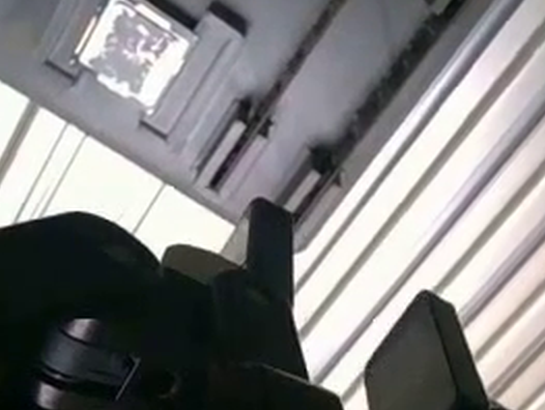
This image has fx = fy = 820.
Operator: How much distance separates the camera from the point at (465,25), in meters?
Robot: About 0.325 m
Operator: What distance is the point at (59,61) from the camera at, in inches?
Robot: About 13.1 in
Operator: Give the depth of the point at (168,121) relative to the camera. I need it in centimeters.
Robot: About 34.1 cm
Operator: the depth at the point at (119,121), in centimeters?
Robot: About 34.6 cm
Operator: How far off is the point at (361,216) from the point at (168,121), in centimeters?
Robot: About 9.5 cm
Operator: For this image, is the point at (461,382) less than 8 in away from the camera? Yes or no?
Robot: Yes
